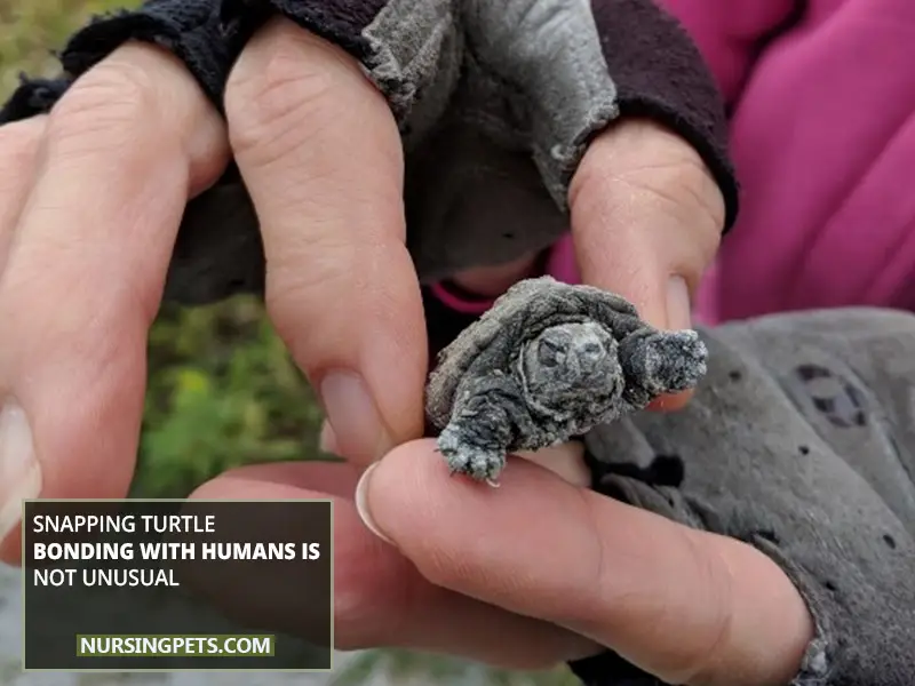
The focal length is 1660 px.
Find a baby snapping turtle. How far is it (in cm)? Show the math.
Position in the image: (549, 373)
Edge pixels: (428, 414), (695, 332)
Span in pixels = sqrt((695 - 428)**2 + (414 - 332)**2) = 279 px
Real span ~ 3.4 cm
Distance = focal length * real span / span in pixels = 1660 * 3.4 / 279 = 20.2 cm
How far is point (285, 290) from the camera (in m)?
0.22
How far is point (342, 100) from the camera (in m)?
0.22
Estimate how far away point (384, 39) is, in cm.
22.9
